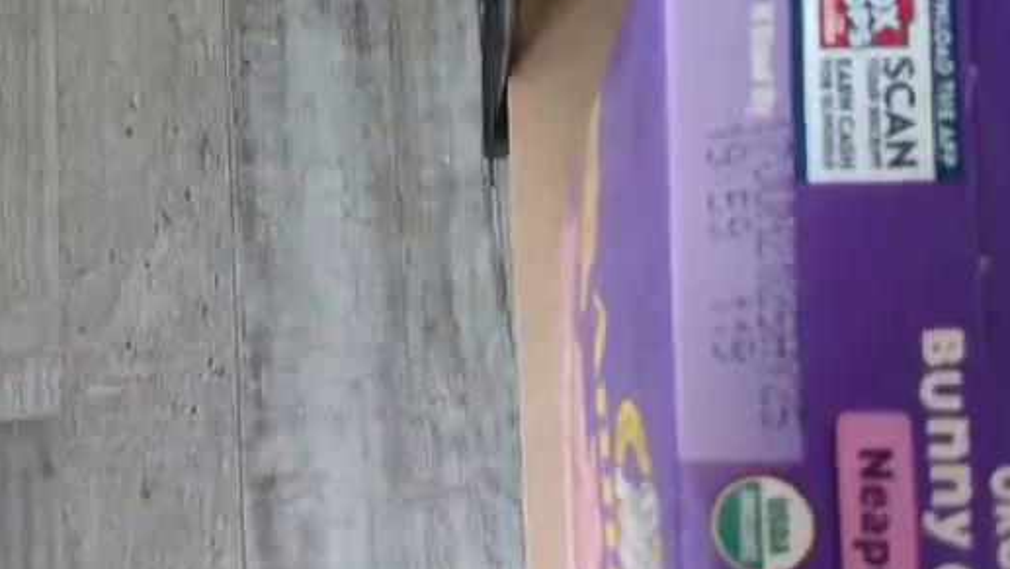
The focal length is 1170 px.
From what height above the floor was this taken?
391 mm
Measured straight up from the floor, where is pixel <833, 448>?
275 mm
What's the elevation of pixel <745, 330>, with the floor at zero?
274 mm
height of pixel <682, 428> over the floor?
273 mm
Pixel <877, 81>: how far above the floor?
276 mm
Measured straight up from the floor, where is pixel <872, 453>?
276 mm
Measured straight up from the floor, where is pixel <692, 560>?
272 mm
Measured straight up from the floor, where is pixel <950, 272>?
276 mm
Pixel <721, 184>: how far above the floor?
274 mm
